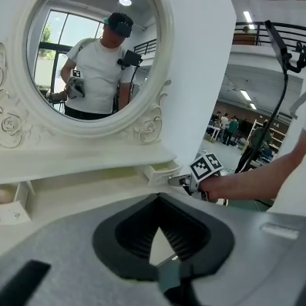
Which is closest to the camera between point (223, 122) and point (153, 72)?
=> point (153, 72)
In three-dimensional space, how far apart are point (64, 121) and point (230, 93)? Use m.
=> About 5.593 m apart.
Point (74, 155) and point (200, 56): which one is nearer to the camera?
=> It's point (74, 155).
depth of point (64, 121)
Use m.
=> Approximately 0.307 m.
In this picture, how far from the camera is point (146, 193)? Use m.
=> I'd say 0.423 m.
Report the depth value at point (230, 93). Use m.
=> 3.956 m, roughly.
